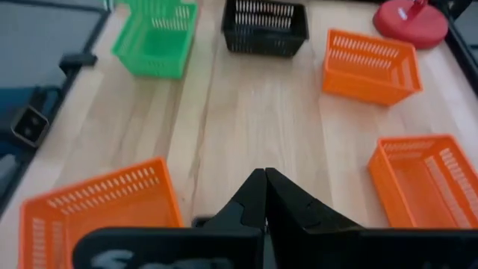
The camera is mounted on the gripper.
The distance between the lens and the green basket at (x=151, y=47) is 45.5cm.
Compared with the fingertips, the green basket at (x=151, y=47) sits off to the side by 17.8cm to the left.
